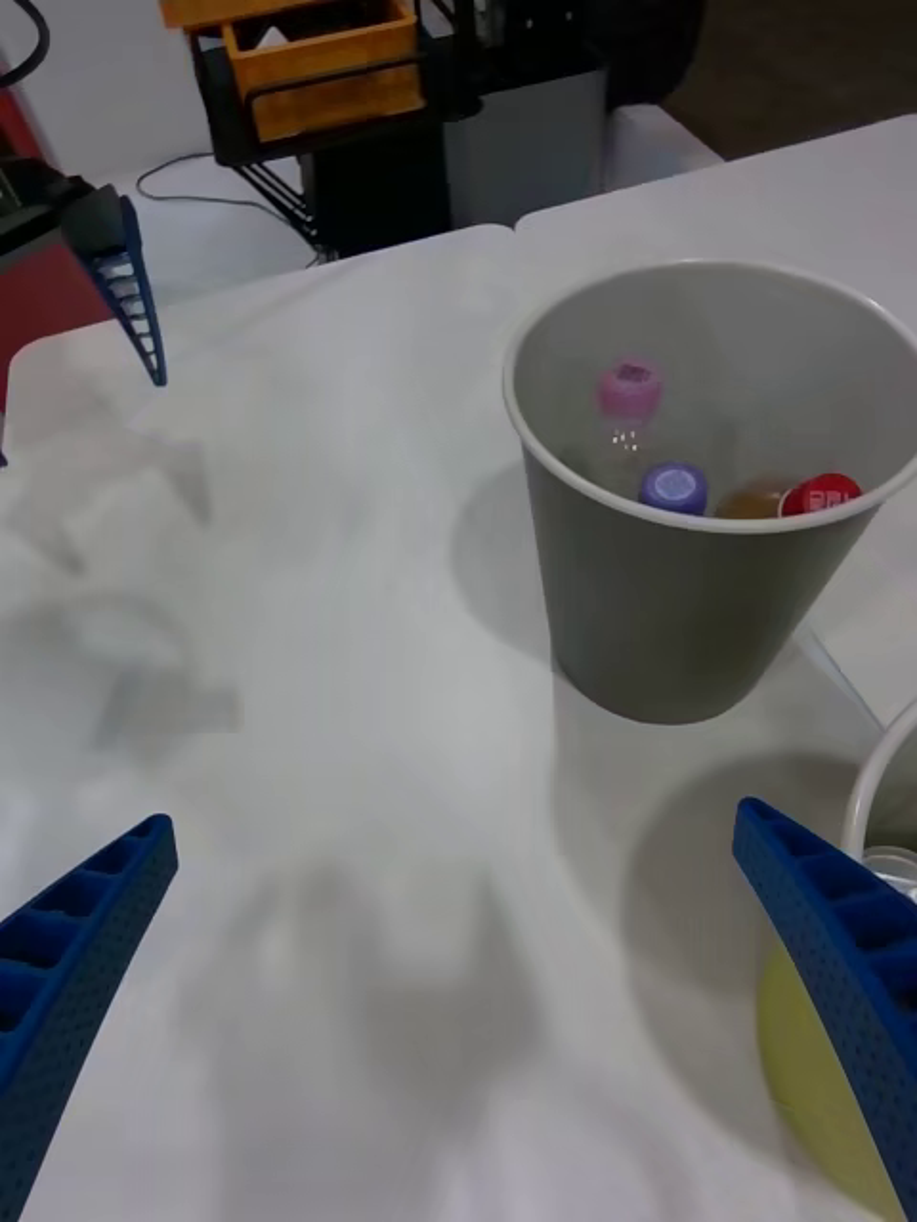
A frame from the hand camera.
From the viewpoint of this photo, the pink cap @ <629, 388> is 44.3 centimeters away.
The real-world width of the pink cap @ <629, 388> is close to 3.6 centimeters.
